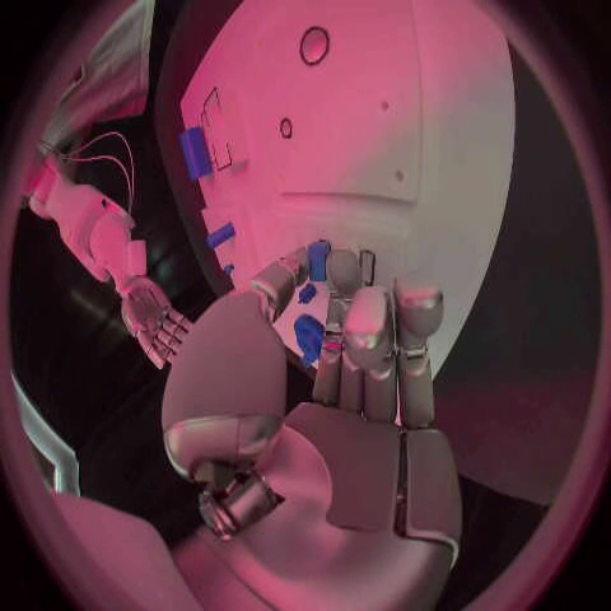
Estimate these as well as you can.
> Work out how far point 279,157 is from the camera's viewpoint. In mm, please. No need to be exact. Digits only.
119
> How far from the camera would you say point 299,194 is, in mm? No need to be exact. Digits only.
132
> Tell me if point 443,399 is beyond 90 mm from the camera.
yes
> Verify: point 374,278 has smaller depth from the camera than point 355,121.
no
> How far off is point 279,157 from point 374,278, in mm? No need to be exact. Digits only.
108
